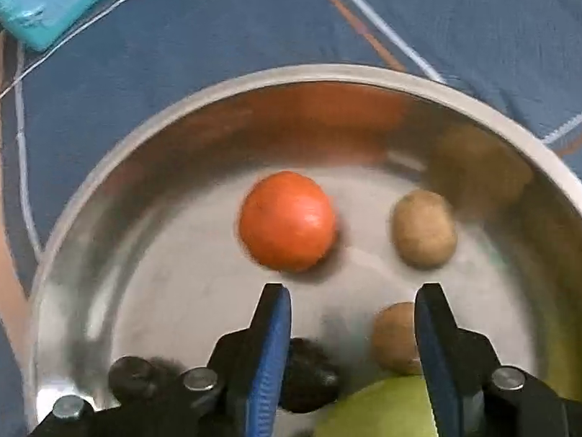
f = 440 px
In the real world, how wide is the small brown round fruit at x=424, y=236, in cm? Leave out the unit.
2.2
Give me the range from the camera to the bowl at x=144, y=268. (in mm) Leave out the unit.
174
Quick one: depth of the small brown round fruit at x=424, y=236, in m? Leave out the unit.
0.148
